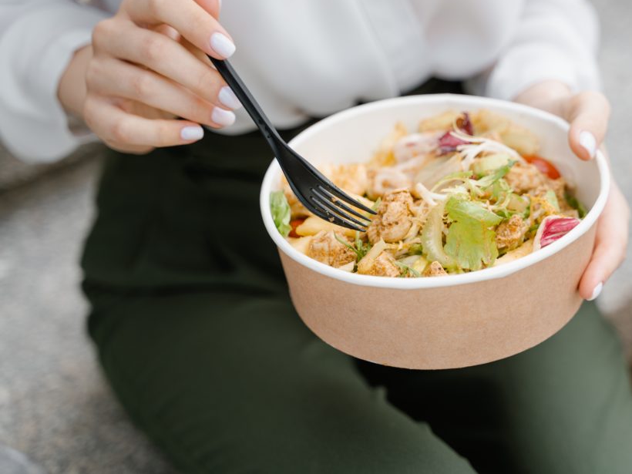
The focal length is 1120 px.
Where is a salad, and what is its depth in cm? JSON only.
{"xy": [440, 202], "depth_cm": 53.8}
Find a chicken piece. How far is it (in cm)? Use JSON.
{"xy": [392, 217], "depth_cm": 52.7}
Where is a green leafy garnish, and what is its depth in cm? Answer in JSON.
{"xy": [471, 233], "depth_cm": 51.6}
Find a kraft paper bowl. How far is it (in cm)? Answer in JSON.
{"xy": [452, 298], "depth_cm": 49.9}
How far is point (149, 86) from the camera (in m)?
0.578
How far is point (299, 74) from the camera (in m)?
0.692
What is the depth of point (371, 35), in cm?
70.0
